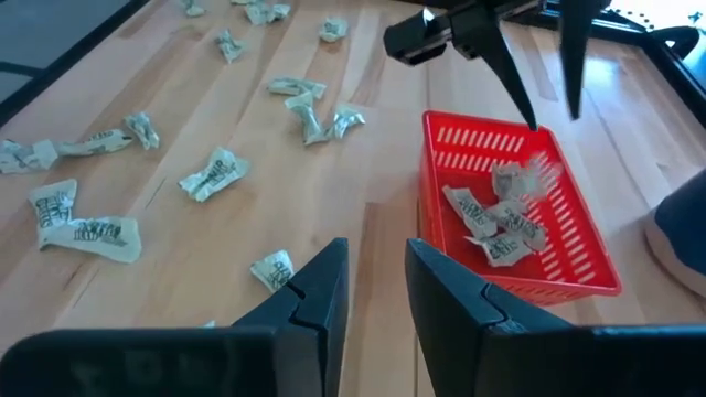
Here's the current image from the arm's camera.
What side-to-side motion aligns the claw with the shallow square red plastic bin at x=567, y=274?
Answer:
Right 141mm
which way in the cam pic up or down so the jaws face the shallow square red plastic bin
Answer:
Down
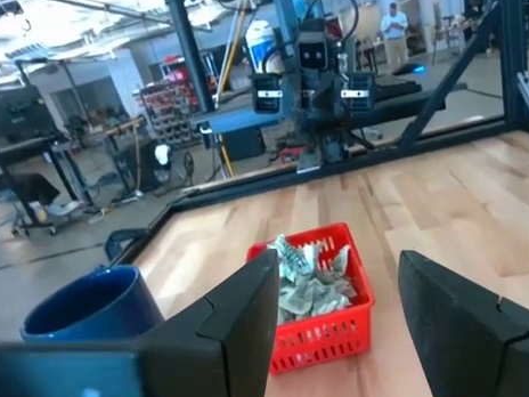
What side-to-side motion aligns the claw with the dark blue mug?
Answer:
Left 196mm
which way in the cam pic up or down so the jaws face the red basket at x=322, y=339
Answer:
Down
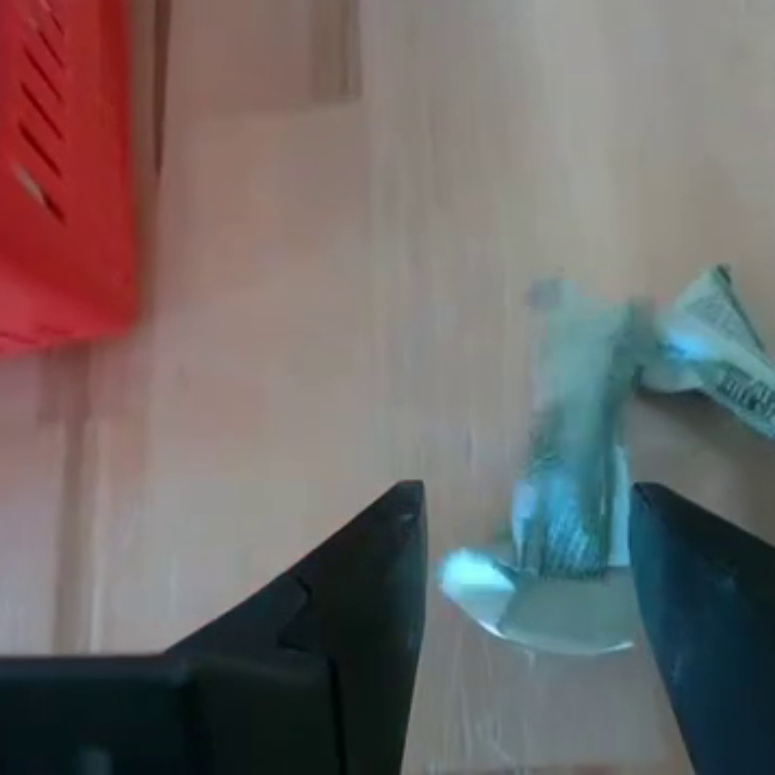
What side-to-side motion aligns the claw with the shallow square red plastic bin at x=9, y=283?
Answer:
Left 72mm
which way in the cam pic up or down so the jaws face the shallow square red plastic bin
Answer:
Up
